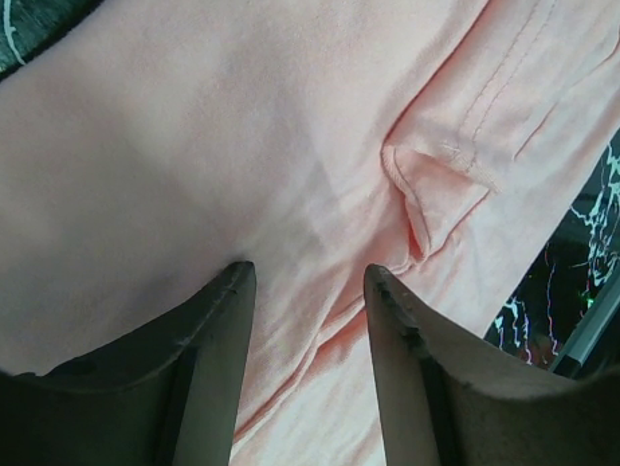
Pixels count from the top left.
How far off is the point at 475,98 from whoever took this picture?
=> ~0.173 m
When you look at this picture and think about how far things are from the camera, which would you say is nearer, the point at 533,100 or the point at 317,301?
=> The point at 317,301
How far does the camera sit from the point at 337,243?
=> ~0.167 m
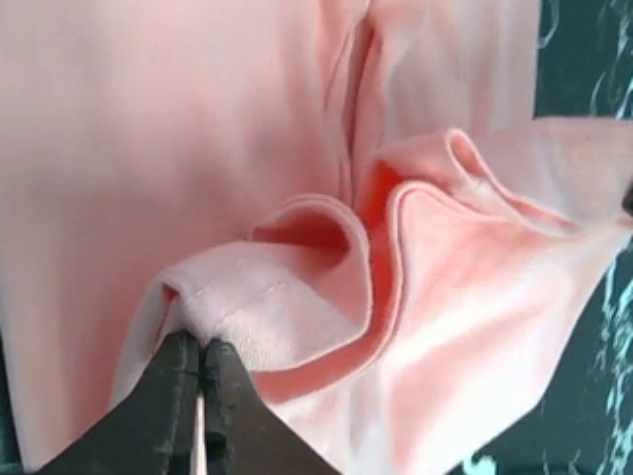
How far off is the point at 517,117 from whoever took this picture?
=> ~0.308 m
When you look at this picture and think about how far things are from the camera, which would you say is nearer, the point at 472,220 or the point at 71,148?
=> The point at 71,148
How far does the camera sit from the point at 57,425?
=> ~0.190 m
